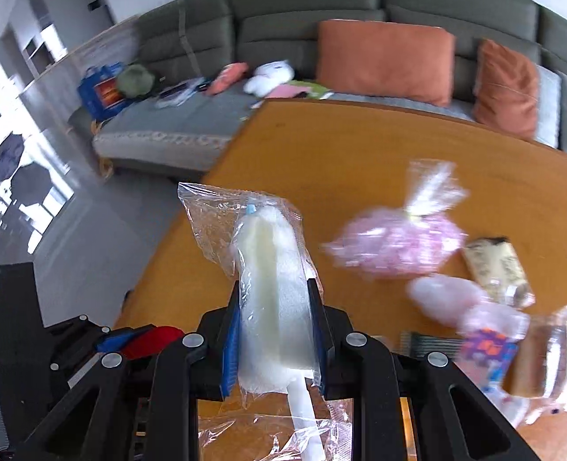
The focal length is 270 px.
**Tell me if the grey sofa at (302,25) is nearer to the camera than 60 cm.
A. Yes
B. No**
B. No

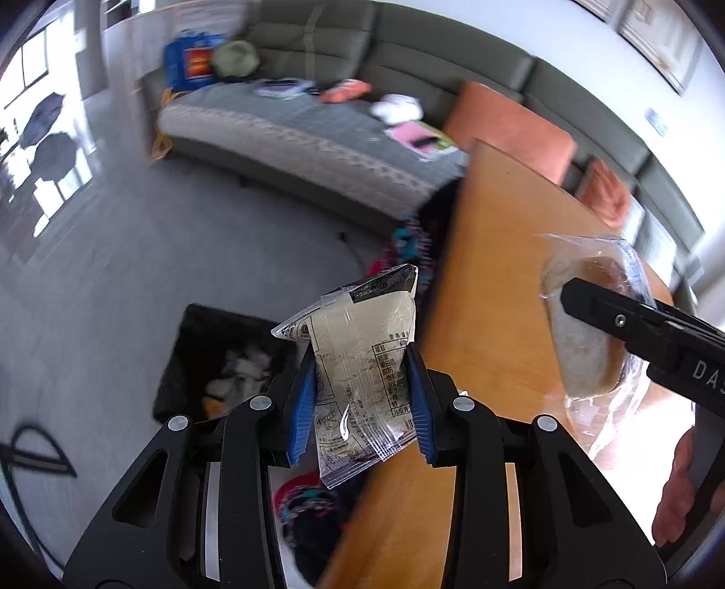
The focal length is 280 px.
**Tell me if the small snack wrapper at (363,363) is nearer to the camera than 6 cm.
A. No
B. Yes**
A. No

